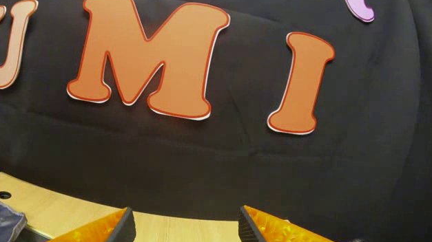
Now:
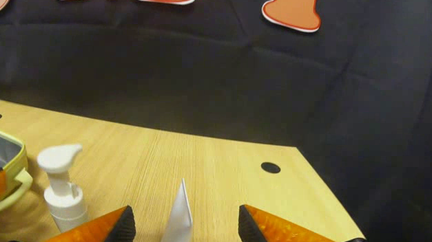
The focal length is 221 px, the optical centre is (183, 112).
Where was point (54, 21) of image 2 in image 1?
[65, 118]
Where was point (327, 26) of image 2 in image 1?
[321, 125]
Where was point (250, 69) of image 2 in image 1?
[252, 170]
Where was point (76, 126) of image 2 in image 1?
[89, 213]
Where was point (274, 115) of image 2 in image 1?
[270, 202]
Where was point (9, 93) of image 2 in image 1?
[14, 172]
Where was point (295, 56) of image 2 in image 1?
[291, 155]
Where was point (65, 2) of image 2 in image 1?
[79, 102]
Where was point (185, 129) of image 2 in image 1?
[192, 217]
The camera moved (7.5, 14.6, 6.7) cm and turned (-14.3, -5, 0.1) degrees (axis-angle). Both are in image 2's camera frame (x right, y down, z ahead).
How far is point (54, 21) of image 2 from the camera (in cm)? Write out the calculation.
In image 1: (65, 118)
Lens distortion: too large to triangulate
Depth by eye ~ 43.6 cm
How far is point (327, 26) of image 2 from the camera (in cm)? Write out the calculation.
In image 1: (321, 125)
Lens distortion: too large to triangulate
Depth by eye ~ 40.7 cm
